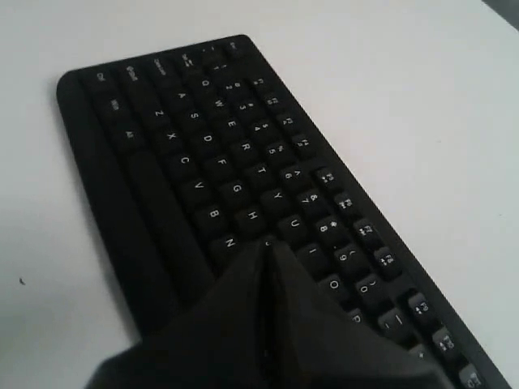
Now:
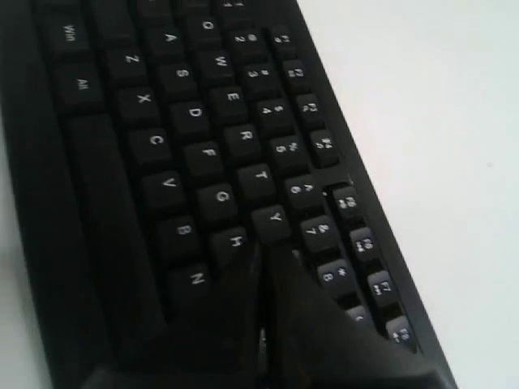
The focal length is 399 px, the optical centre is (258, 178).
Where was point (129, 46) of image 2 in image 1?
[155, 106]
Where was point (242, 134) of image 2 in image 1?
[243, 147]
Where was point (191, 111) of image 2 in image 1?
[205, 138]
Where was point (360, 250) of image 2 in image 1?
[344, 207]
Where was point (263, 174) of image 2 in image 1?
[263, 169]
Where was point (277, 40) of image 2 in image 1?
[255, 82]
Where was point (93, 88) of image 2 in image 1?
[137, 136]
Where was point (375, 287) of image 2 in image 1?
[361, 231]
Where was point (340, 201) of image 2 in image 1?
[323, 178]
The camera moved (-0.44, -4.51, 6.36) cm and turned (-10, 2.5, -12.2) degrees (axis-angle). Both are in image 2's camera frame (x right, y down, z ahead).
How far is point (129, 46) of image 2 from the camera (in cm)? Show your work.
Same point in image 1: (155, 106)
Lens distortion: small
With the camera's turn undone = (155, 106) rotated by (10, -2.5, 12.2) degrees = (157, 6)
Parallax in y = 6 − 46 = -40 px
Pixels from centre = 6 − 178 = -172 px
Depth = (focal length × move down − pixels from centre × move ahead) ÷ parallax = (399 × (-4.51) − (-172) × 6.36) ÷ (-40) = (-1799.49 − (-1093.92)) ÷ (-40) = -705.57 ÷ (-40) = 17.6 cm
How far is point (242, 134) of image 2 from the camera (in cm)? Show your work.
Same point in image 1: (243, 147)
Lens distortion: small
With the camera's turn undone = (243, 147) rotated by (10, -2.5, 12.2) degrees = (240, 71)
Parallax in y = 71 − 134 = -63 px
Pixels from centre = 71 − 178 = -107 px
Depth = (focal length × move down − pixels from centre × move ahead) ÷ parallax = (399 × (-4.51) − (-107) × 6.36) ÷ (-63) = (-1799.49 − (-680.52)) ÷ (-63) = -1118.97 ÷ (-63) = 17.8 cm
